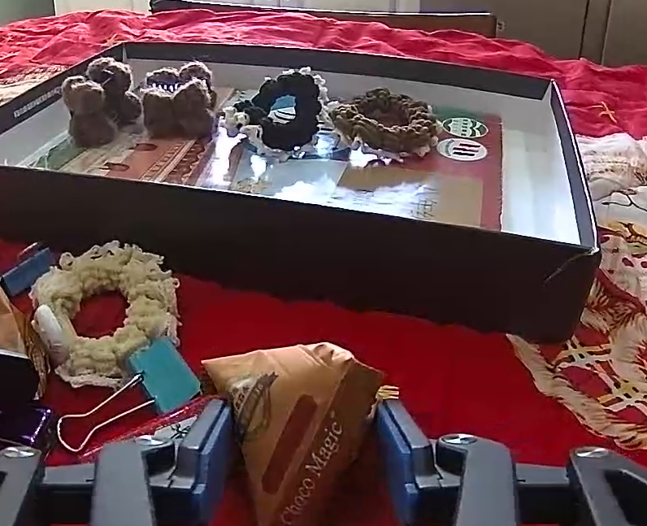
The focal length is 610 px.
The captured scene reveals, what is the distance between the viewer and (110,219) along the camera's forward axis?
24.2 cm

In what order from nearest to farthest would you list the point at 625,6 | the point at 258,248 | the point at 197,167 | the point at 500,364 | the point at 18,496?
1. the point at 18,496
2. the point at 500,364
3. the point at 258,248
4. the point at 197,167
5. the point at 625,6

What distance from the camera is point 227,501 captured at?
16.0 cm

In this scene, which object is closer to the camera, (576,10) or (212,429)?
(212,429)

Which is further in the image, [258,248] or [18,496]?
[258,248]

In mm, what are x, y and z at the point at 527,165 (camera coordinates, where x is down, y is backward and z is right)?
(-54, -321, 114)

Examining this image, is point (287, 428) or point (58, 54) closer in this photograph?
point (287, 428)

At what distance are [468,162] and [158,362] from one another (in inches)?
8.38

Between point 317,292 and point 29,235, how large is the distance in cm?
14.1

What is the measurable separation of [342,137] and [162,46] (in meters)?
0.187

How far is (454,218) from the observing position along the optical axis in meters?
0.280

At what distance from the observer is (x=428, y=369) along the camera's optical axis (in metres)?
0.208

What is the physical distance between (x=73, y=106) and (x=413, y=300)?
9.11 inches

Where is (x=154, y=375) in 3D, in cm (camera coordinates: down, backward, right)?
(3.7, -19.0, -5.5)

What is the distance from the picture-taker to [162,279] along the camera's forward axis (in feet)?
0.737

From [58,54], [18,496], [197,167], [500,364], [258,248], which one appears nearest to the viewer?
[18,496]

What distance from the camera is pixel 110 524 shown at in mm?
67

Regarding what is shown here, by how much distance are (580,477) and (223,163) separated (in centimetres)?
27.6

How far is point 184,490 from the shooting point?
0.088 meters

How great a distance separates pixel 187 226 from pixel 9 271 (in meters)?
0.094

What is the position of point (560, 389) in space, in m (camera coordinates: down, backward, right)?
(0.044, -0.198, 0.083)

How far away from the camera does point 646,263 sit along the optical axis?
261 millimetres

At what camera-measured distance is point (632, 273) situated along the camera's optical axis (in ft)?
0.833
